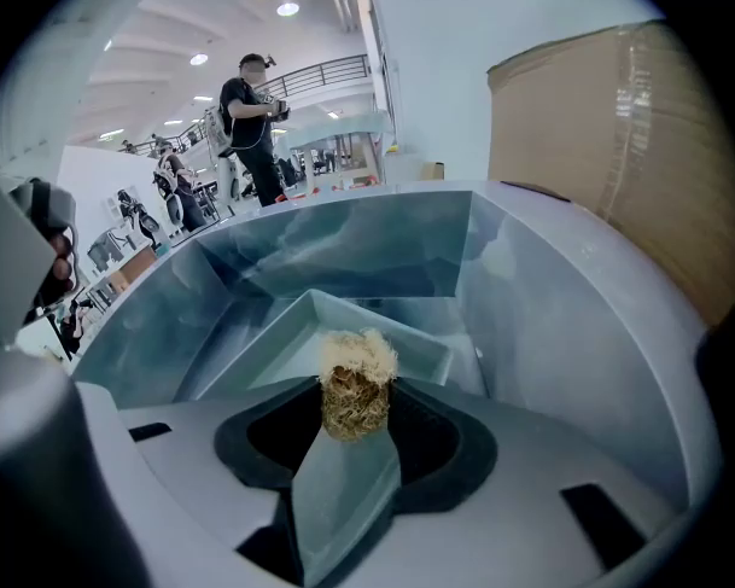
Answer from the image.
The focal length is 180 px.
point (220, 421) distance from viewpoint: 4 centimeters
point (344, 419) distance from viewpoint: 9 centimeters
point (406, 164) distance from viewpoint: 77 centimeters
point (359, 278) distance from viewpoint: 22 centimeters
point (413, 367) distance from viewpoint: 16 centimeters
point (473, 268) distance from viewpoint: 16 centimeters
